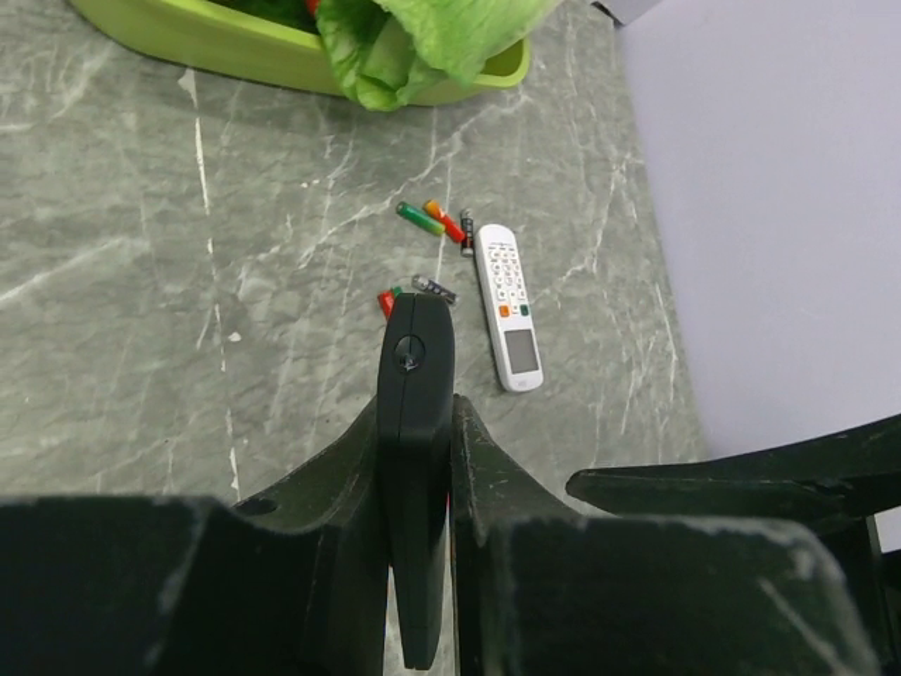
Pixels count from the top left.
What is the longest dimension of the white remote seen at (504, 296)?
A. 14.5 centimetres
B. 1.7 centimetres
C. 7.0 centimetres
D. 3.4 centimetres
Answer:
A.
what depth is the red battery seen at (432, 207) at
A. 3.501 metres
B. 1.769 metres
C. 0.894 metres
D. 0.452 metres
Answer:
D.
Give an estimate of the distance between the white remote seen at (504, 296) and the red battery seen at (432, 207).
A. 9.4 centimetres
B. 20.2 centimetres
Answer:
A.
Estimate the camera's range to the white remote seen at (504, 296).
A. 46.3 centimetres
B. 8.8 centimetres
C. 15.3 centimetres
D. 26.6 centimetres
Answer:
A.
